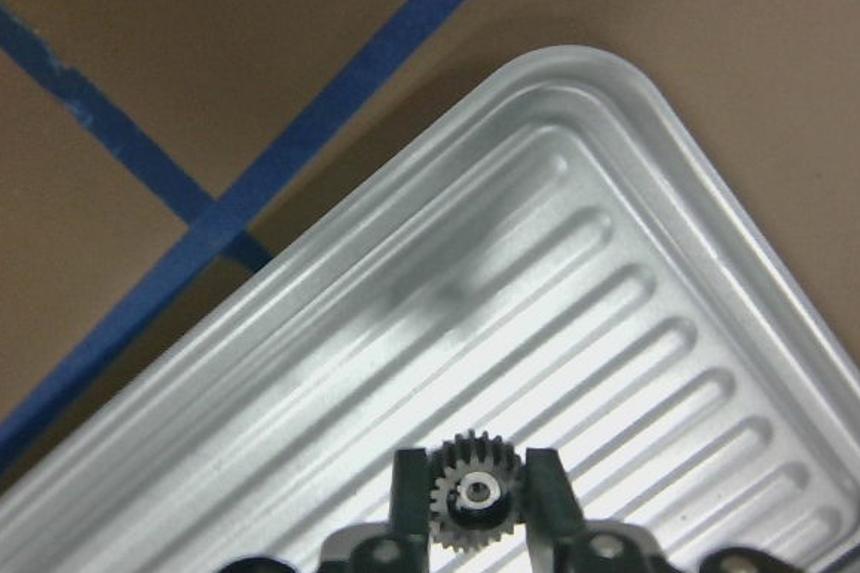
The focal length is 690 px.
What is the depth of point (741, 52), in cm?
17.7
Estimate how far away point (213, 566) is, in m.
0.201
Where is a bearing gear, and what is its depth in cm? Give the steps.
Location: (476, 468)
Edges: (475, 437), (475, 549)
Span in pixels = 549 - 437 = 112 px
Actual span ≈ 2.3 cm
Distance = focal length * actual span / span in pixels = 690 * 2.3 / 112 = 14.2 cm
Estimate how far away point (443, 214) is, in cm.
18.1
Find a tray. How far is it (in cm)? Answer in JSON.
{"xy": [548, 278], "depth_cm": 18.7}
